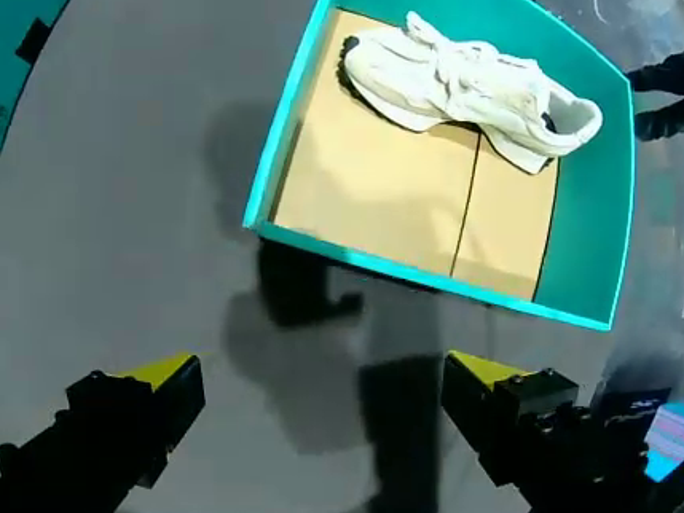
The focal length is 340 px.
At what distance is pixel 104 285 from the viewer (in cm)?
30.8

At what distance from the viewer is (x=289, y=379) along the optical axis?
0.353m

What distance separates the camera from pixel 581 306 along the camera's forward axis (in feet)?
1.029

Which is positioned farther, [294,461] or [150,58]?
[294,461]

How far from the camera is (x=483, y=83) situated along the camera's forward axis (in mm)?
261

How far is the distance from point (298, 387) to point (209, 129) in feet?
0.977

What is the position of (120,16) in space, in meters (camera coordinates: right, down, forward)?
(-0.282, -0.306, 0.280)

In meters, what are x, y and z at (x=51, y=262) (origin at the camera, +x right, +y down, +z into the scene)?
(-0.342, 0.013, 0.291)

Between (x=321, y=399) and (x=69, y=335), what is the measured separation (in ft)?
1.033

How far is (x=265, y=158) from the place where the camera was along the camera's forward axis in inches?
7.73

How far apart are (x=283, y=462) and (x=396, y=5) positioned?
558mm

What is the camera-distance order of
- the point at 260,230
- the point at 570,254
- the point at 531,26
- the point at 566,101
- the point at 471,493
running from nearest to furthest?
the point at 260,230
the point at 531,26
the point at 566,101
the point at 570,254
the point at 471,493

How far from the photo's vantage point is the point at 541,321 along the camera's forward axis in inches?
16.21

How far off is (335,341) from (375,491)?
244mm

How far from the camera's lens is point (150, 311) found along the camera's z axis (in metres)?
0.320

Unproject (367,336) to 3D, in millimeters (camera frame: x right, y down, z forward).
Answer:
(29, 89, 365)

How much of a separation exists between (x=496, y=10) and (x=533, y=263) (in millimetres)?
310

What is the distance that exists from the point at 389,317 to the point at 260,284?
0.145 meters

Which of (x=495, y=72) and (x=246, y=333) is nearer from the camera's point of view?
(x=495, y=72)

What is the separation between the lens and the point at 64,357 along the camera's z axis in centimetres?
30.0

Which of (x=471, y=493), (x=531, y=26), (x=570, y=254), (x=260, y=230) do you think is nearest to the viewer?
(x=260, y=230)

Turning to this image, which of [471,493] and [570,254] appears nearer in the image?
[570,254]

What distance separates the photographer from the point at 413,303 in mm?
372
